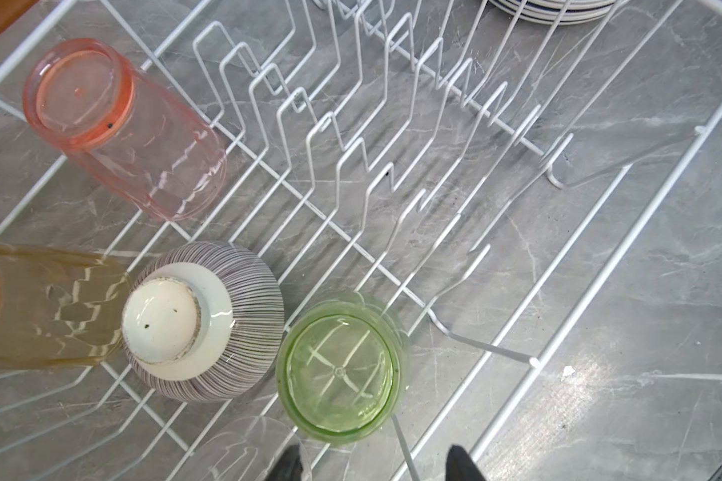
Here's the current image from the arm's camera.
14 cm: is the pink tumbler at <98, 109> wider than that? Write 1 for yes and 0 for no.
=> 0
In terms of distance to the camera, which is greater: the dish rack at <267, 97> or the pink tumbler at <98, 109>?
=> the dish rack
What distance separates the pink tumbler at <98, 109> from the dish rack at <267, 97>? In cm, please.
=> around 14.9 cm
